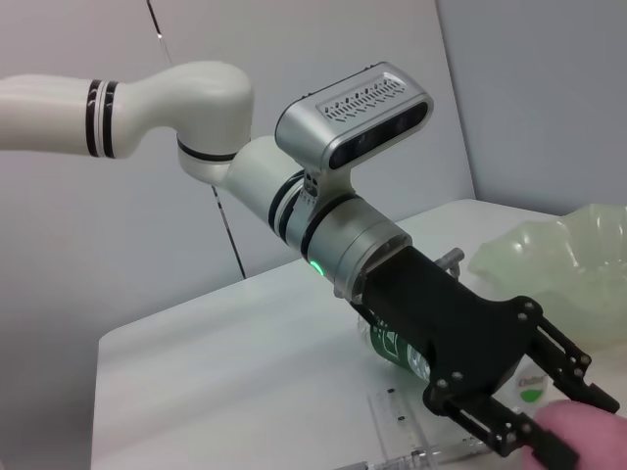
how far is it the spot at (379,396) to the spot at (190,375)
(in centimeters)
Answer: 22.6 centimeters
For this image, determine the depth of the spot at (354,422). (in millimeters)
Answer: 459 millimeters
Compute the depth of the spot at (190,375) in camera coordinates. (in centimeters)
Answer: 61.7 centimeters
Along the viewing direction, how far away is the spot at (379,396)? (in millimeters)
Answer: 484 millimeters
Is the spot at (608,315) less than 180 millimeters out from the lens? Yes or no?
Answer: No
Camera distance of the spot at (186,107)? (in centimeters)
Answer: 43.2 centimeters
